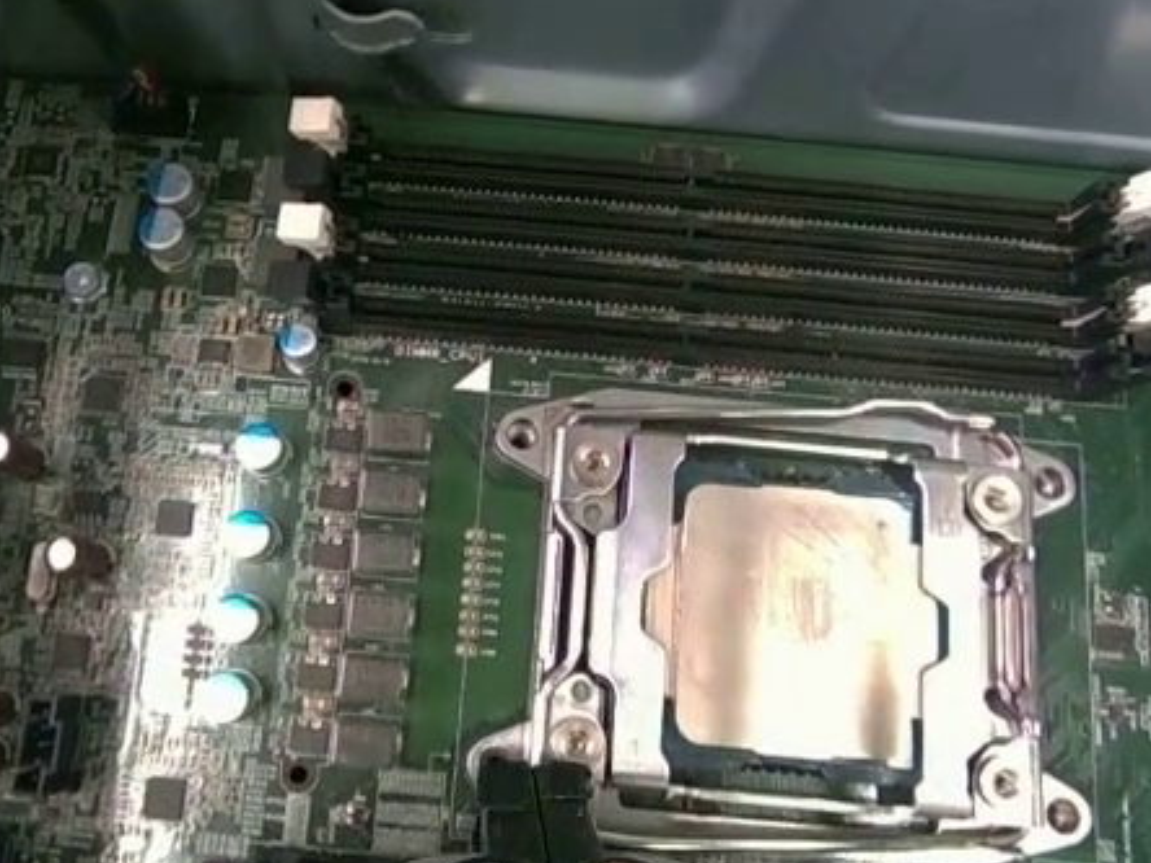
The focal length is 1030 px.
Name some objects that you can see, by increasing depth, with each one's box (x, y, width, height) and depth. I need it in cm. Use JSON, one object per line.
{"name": "cylindrical capacitor", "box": [189, 669, 73, 57], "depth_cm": 16.4}
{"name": "cylindrical capacitor", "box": [44, 534, 70, 44], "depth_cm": 16.5}
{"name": "cylindrical capacitor", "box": [207, 591, 63, 54], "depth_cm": 16.6}
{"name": "cylindrical capacitor", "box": [223, 508, 57, 54], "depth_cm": 16.9}
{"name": "cylindrical capacitor", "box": [233, 420, 57, 57], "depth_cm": 17.2}
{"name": "cylindrical capacitor", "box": [277, 316, 44, 60], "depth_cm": 17.7}
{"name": "cylindrical capacitor", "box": [137, 207, 57, 65], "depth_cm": 18.1}
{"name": "cylindrical capacitor", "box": [148, 161, 54, 57], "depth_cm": 18.3}
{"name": "black RAM slot", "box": [327, 285, 754, 112], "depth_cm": 18.5}
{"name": "cylindrical capacitor", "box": [62, 262, 44, 44], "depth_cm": 18.5}
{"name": "black RAM slot", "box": [360, 246, 752, 101], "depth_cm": 18.5}
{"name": "black RAM slot", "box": [358, 207, 707, 86], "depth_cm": 18.7}

